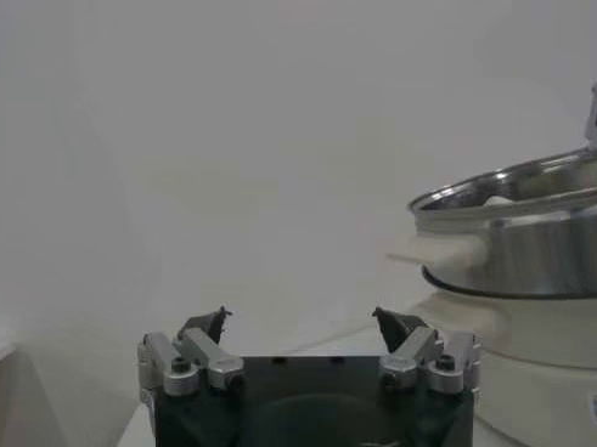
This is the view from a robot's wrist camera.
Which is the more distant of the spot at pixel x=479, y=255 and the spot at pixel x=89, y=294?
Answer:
The spot at pixel x=89, y=294.
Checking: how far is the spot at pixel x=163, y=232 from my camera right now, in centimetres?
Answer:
~67.3 cm.
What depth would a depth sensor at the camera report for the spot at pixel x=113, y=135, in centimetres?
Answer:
~64.1 cm.
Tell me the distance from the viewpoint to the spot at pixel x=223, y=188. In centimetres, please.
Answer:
~67.3 cm.
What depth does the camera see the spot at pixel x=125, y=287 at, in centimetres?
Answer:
~68.0 cm.
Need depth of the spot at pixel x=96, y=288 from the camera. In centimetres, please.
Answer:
~67.5 cm.
